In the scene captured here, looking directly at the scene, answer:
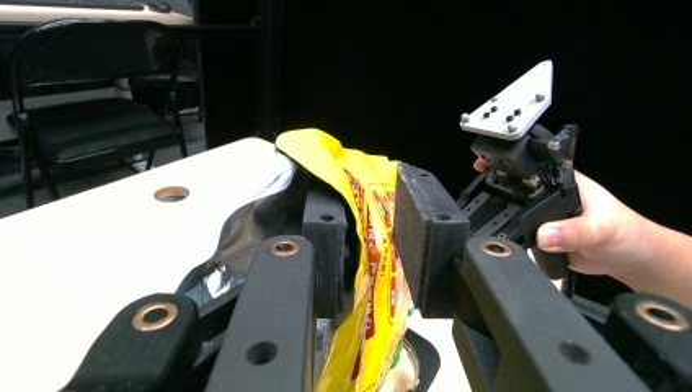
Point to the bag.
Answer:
(371, 270)

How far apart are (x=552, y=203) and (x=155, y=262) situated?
0.395 metres

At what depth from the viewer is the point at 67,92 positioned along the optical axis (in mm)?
1372

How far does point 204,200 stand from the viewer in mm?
514

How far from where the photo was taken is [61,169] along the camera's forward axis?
39.64 inches

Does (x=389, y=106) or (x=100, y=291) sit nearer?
(x=100, y=291)

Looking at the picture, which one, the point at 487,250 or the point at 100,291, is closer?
the point at 487,250

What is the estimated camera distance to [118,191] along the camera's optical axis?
500mm

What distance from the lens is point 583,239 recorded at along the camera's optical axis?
0.839 feet

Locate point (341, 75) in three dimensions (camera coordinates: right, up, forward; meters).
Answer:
(-0.007, 0.430, 1.272)

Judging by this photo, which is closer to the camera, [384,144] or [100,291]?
[100,291]

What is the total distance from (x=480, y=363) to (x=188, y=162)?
2.028ft

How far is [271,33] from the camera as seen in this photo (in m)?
1.400

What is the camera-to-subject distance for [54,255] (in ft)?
1.255

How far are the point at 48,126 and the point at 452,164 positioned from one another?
127.7 centimetres

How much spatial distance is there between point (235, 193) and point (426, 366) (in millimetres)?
394

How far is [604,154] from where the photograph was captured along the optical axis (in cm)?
81.5

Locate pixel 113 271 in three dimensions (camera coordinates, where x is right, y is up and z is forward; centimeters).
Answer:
(-24.6, -8.2, 37.4)
